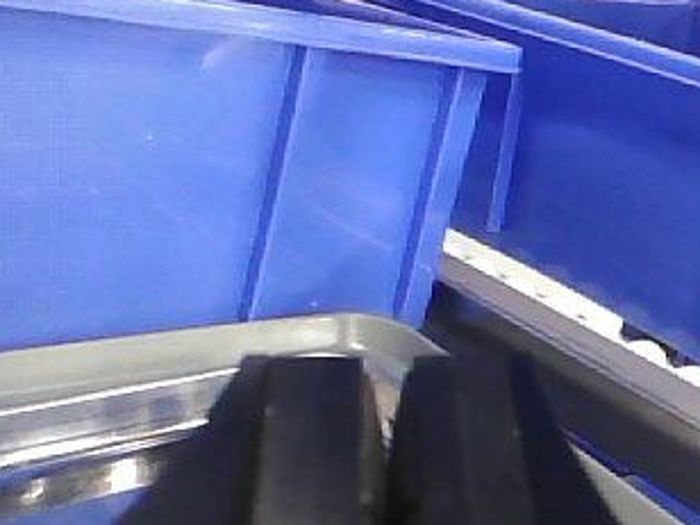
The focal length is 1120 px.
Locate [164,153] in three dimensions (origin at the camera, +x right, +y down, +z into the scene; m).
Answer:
(-0.086, -0.050, 0.522)

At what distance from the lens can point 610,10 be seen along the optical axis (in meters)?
0.97

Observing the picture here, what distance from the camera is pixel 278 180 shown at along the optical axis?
566 millimetres

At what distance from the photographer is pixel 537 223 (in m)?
0.78

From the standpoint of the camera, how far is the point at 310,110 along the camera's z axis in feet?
1.84

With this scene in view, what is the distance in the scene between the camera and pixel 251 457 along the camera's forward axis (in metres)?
0.10

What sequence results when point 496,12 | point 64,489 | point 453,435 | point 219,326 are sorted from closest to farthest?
1. point 453,435
2. point 64,489
3. point 219,326
4. point 496,12

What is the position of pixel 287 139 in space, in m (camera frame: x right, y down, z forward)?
(-0.032, -0.061, 0.558)

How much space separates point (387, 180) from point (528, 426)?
1.707ft

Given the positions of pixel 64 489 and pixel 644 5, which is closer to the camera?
pixel 64 489

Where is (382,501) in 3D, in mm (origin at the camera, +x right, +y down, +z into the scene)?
(3, 19, 97)

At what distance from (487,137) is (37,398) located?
409 millimetres

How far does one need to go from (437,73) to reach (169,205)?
0.553ft

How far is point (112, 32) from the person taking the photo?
477 millimetres

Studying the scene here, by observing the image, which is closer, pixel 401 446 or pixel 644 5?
pixel 401 446

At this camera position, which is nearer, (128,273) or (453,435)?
(453,435)

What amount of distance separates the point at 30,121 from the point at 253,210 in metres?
0.13

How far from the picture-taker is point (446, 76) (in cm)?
61.2

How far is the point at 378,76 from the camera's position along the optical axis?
0.58m

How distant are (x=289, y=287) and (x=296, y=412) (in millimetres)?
501

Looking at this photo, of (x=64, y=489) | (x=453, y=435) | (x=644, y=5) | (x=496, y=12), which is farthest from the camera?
(x=644, y=5)

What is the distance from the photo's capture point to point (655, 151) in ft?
2.22

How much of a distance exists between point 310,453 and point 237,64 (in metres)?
0.44
